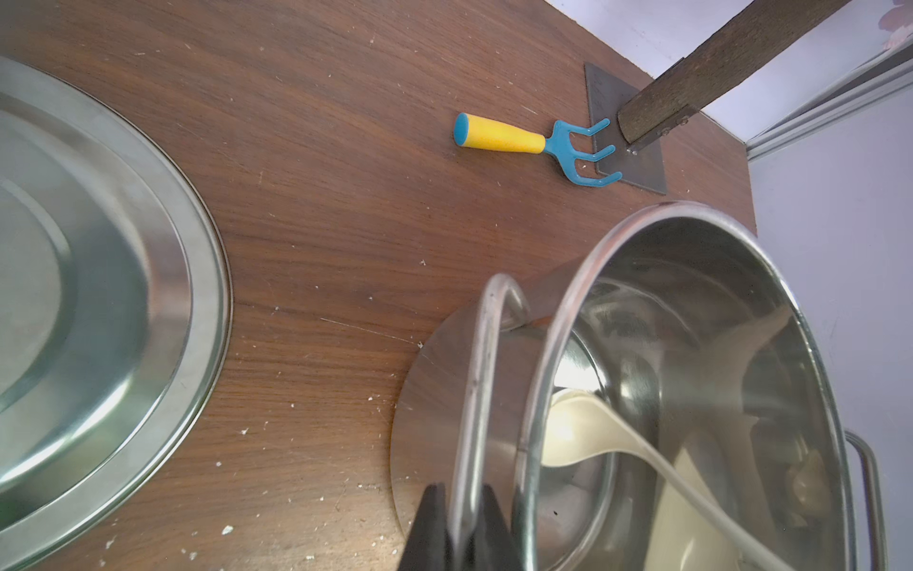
**Question:** how much the gripper must go left-right, up-down and front-back for touching the pot handle @ [477, 401]? Give it in meters. Format: JSON Count right and down and forward as positive.
**Answer:** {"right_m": 0.005, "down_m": -0.027, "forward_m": 0.003}

